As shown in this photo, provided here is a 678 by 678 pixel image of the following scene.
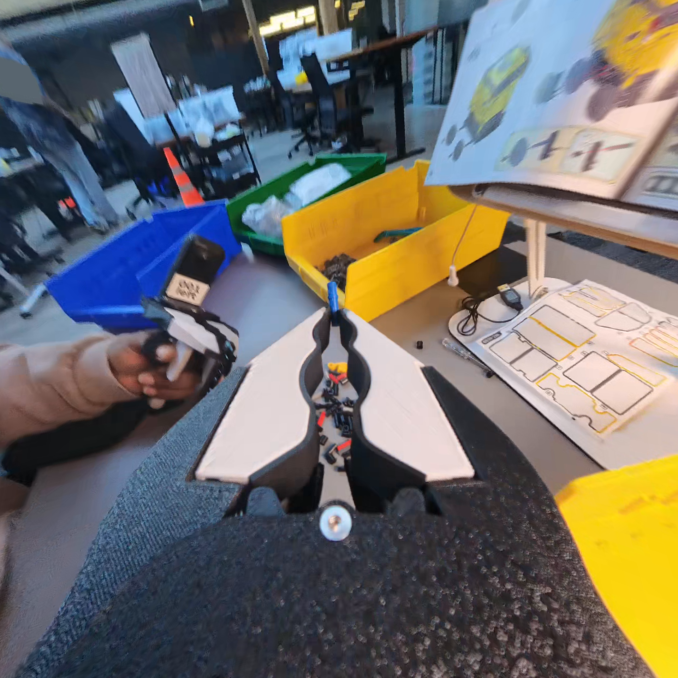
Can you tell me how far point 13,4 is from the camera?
3.885 metres

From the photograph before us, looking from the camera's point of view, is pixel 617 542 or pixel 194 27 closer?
pixel 617 542

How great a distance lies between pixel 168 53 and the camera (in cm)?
473.1

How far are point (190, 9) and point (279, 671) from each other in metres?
7.553

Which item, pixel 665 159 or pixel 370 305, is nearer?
pixel 665 159

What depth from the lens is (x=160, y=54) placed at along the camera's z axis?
15.279ft

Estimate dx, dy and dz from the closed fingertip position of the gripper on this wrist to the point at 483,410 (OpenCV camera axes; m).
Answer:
(0.138, 0.083, 0.119)

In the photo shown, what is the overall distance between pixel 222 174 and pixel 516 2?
270.3 centimetres

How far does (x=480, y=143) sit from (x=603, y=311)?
22.3 centimetres

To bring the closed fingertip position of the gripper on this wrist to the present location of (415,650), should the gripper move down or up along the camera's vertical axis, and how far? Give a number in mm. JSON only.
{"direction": "down", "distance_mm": 56}

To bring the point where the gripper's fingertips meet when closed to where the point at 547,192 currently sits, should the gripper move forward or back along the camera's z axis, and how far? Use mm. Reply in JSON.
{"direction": "forward", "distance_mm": 40}

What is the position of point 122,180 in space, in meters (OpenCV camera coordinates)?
(-2.695, -1.971, 3.533)

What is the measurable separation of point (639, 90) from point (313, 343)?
21.0cm

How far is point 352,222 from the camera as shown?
1.672 feet

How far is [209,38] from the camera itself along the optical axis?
4.878 meters

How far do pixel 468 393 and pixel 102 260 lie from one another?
26.61 inches

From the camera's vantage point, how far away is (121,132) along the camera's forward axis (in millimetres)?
2280

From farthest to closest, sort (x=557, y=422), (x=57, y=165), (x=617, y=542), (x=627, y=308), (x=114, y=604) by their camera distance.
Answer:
1. (x=57, y=165)
2. (x=627, y=308)
3. (x=557, y=422)
4. (x=617, y=542)
5. (x=114, y=604)

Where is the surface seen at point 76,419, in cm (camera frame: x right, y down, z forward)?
(-31.9, 9.8, 34.7)

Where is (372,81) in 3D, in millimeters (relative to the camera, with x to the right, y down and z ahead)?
(574, -4438, 4894)

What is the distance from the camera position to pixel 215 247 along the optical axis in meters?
0.333

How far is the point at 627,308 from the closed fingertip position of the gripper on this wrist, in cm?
34.9

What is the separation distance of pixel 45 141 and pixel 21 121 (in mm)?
180

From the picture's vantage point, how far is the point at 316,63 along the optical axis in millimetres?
2653

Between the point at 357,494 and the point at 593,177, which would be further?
the point at 357,494

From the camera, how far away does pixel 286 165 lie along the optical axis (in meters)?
3.952

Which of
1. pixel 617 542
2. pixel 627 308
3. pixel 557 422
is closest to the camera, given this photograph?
pixel 617 542
